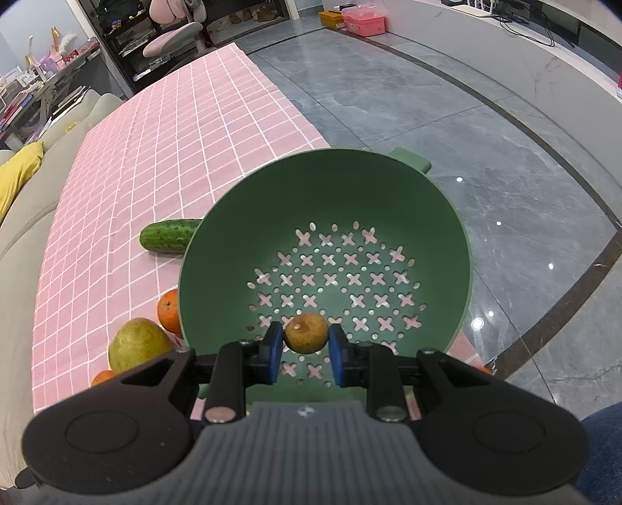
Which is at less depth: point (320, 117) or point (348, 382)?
point (348, 382)

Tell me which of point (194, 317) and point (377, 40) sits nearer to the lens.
point (194, 317)

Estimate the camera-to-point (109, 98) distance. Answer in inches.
around 43.9 inches

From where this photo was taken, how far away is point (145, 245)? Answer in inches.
around 12.3 inches

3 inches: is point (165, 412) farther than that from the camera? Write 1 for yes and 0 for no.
0

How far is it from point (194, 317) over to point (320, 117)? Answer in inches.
around 43.3 inches

